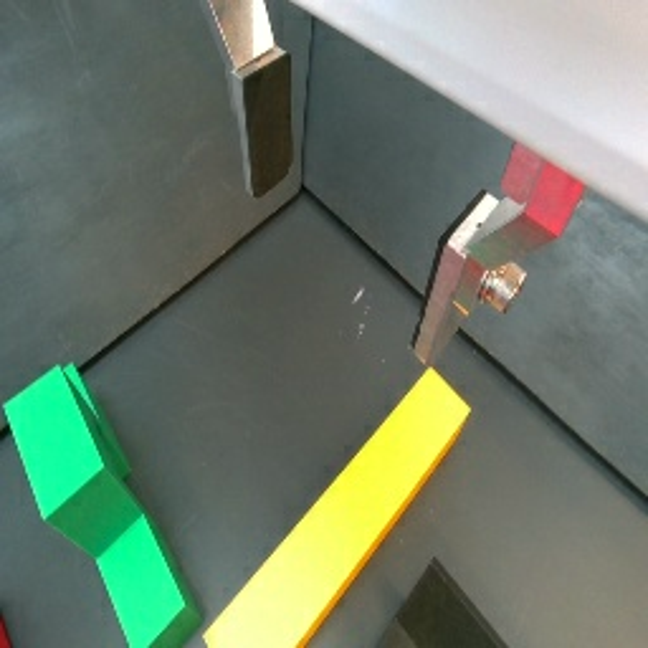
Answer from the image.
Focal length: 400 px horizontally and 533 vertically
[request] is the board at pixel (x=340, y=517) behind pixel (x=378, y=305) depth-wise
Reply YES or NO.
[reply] NO.
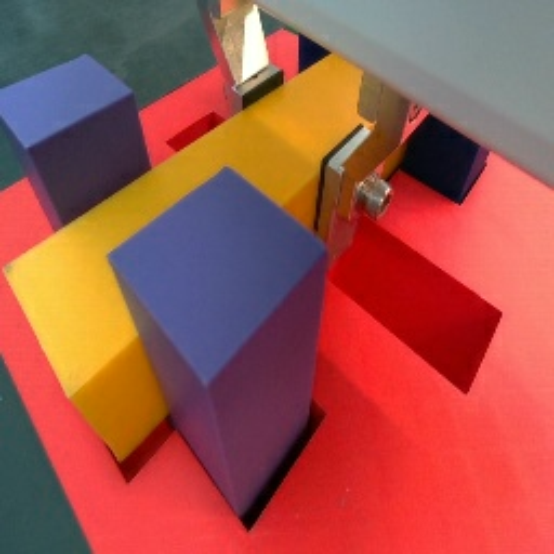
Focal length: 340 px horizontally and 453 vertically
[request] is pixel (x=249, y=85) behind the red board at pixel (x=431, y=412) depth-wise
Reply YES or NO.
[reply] YES.
